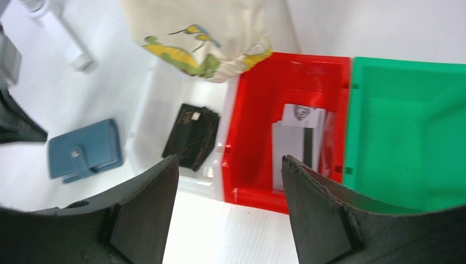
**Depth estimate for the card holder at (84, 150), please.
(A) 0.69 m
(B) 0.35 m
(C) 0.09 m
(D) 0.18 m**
B

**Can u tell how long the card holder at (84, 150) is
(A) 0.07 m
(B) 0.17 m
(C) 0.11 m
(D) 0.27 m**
C

